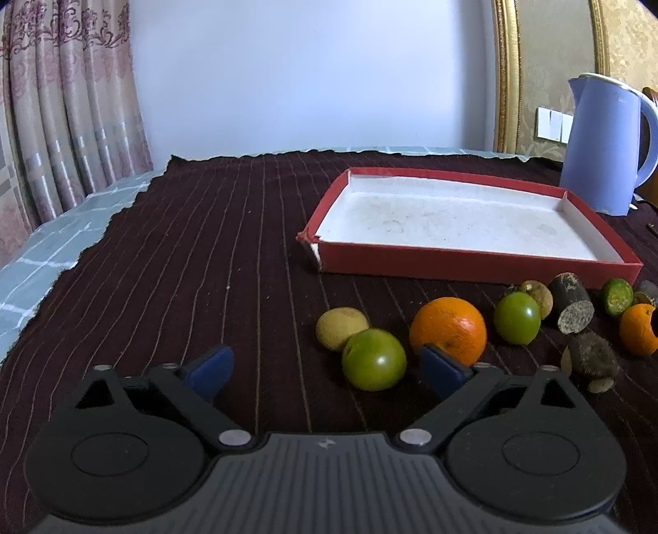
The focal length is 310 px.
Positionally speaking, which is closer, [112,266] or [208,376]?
[208,376]

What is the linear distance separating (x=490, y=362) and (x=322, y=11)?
97.2cm

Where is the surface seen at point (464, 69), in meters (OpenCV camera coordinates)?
(0.407, -0.601, 0.692)

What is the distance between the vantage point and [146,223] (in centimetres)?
37.4

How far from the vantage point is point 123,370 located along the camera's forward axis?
168mm

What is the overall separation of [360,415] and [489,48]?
3.135 feet

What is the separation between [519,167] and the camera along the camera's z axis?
20.24 inches

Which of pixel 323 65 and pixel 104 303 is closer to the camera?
pixel 104 303

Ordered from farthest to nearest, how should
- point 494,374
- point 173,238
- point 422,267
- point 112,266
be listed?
1. point 173,238
2. point 112,266
3. point 422,267
4. point 494,374

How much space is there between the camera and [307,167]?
0.522m

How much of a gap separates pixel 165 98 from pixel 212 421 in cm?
118.9

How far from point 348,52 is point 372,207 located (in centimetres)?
68.8

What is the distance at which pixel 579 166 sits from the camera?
353 millimetres

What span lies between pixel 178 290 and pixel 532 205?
0.429 meters

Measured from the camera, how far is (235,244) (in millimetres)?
305

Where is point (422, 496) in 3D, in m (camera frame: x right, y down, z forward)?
(0.017, 0.039, 0.042)

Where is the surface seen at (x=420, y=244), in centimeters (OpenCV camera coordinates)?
(8.8, -2.7, 27.9)

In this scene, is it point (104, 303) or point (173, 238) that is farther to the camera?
point (173, 238)

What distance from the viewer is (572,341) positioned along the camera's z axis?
143 mm

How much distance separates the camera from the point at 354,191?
38.6 cm

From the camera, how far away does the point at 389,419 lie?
0.459 ft

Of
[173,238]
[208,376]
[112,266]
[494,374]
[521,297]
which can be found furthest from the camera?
[173,238]

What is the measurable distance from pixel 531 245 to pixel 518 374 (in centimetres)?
17.4
